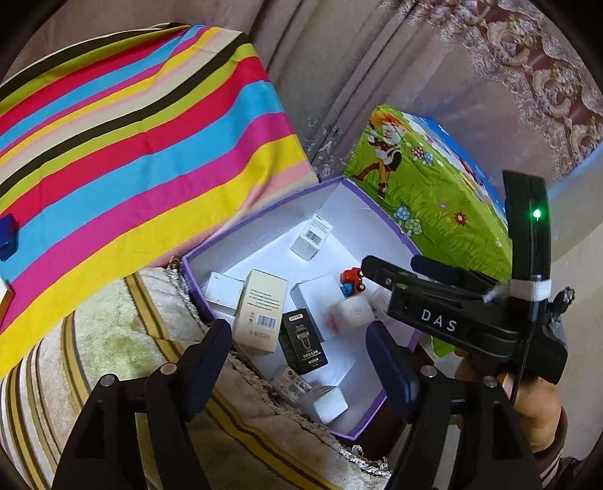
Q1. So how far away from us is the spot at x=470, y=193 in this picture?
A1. ~47.1 centimeters

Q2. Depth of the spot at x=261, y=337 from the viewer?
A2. ~25.4 centimeters

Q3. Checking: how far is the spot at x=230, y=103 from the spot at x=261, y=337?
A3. ~33.2 centimeters

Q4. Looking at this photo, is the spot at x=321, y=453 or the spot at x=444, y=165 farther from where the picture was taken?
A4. the spot at x=444, y=165

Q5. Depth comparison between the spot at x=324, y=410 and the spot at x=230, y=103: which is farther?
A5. the spot at x=230, y=103

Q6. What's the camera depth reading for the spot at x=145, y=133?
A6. ~25.6 centimeters

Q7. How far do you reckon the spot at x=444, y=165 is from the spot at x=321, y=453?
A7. ~62.2 centimeters

